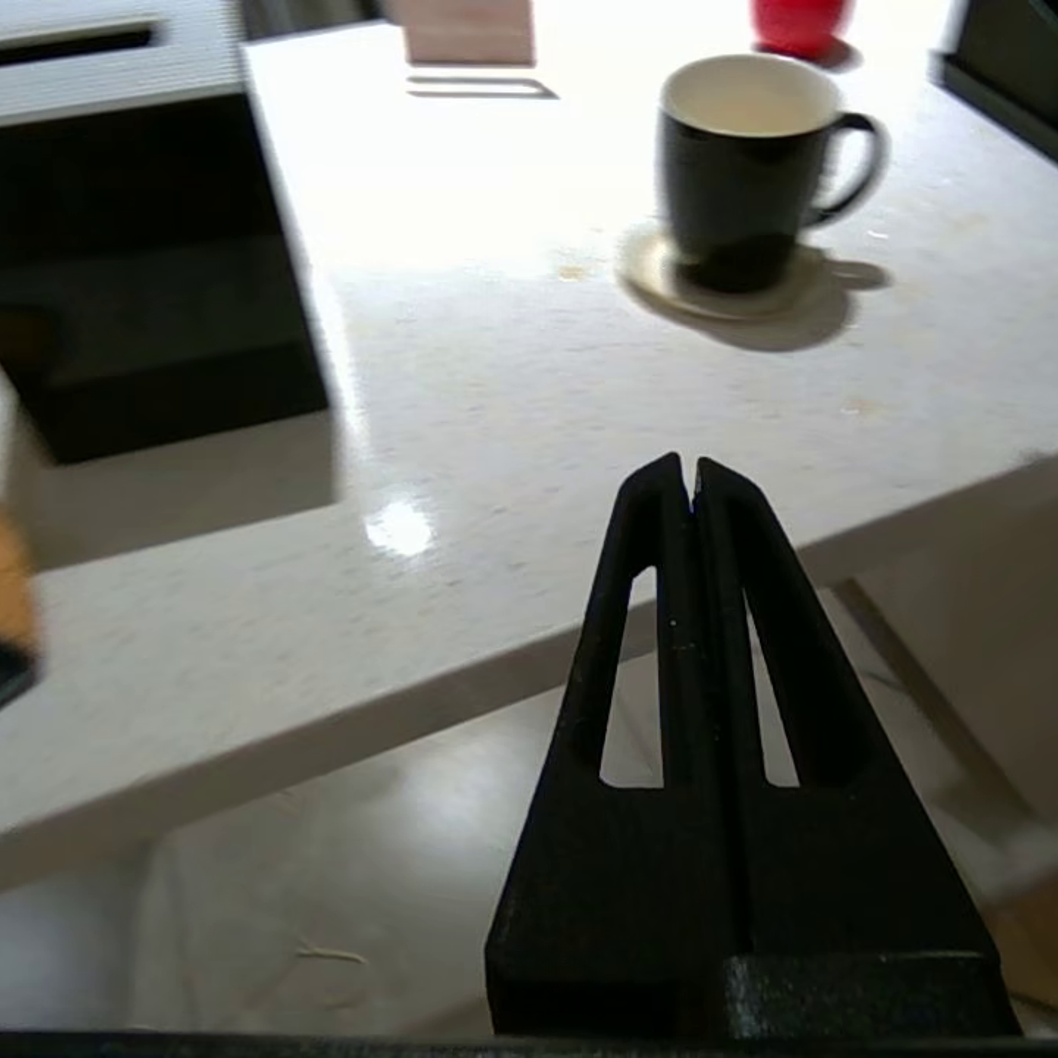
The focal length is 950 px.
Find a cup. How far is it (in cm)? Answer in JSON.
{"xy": [747, 175], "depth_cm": 45.8}
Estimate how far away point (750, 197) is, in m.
0.47
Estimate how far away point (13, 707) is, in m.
0.35
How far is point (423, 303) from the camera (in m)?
0.52
